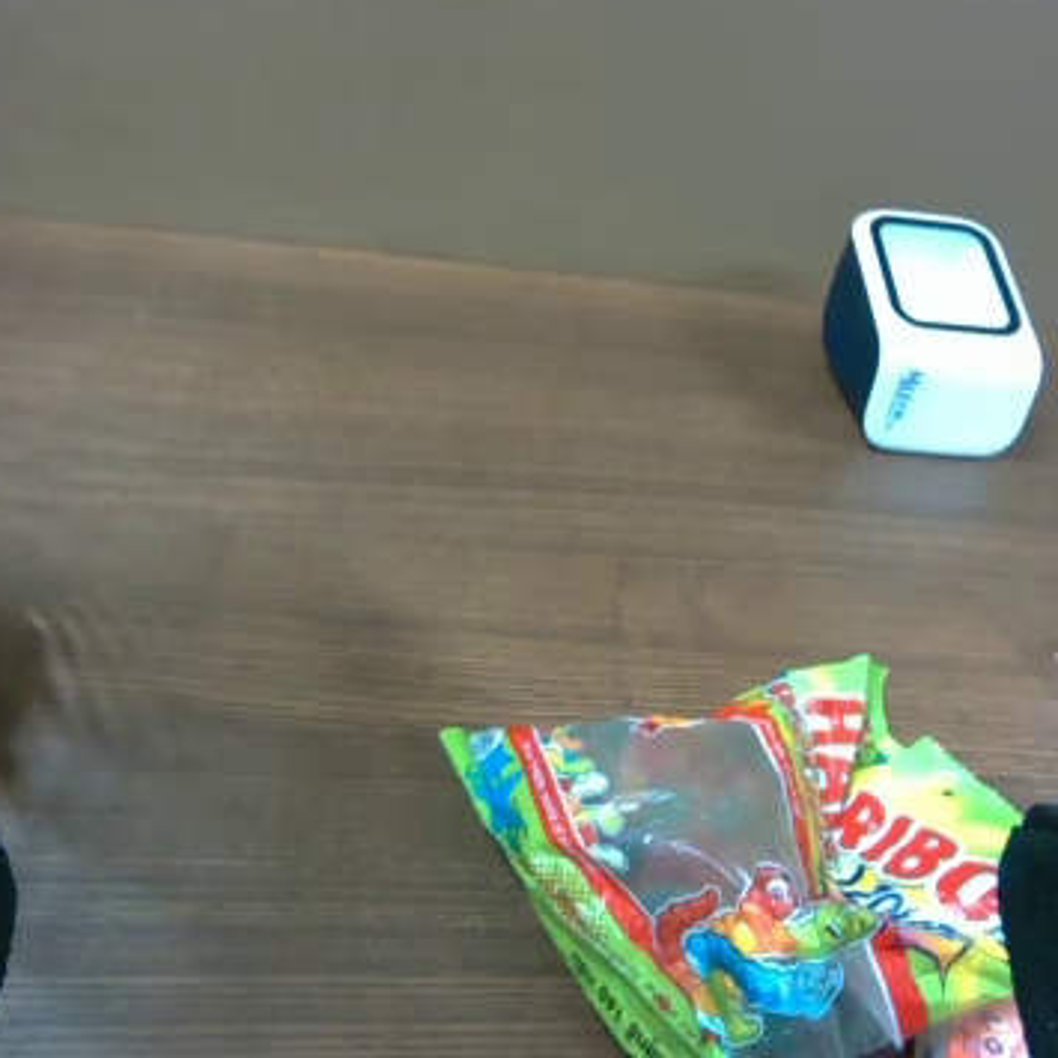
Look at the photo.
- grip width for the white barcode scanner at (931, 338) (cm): 11.0
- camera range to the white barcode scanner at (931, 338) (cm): 48.7
